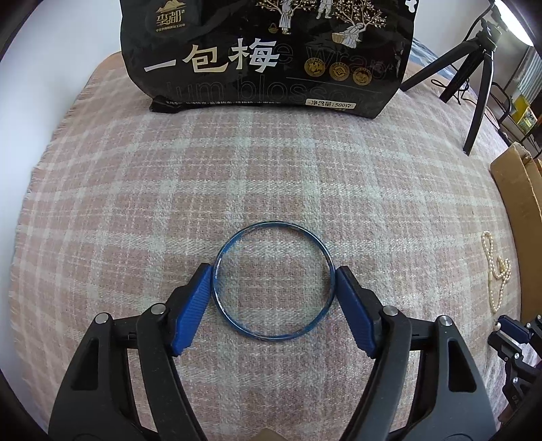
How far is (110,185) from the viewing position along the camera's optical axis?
0.129m

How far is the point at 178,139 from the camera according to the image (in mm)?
148

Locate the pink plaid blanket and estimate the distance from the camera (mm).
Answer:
(135,189), 128 mm

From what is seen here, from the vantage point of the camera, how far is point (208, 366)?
89mm

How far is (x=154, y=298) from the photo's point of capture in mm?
101

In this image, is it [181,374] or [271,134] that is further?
[271,134]

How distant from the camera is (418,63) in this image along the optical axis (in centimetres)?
33.1

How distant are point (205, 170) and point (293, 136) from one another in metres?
0.072

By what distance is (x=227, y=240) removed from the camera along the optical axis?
4.70 inches

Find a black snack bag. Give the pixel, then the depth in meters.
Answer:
[267, 54], 0.126 meters

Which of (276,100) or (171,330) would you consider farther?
(276,100)

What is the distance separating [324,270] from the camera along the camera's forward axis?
0.115 metres

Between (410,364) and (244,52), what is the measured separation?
256mm

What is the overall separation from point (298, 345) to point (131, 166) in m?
0.171

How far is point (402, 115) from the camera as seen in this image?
18.3 centimetres

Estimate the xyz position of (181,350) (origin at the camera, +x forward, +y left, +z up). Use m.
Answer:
(0.060, 0.034, -0.051)

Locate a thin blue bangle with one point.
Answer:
[238,236]

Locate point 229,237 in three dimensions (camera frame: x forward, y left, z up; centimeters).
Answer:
(12.0, 2.4, -1.4)

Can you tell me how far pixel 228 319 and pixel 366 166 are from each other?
5.59 inches

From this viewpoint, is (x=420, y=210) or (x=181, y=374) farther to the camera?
(x=420, y=210)
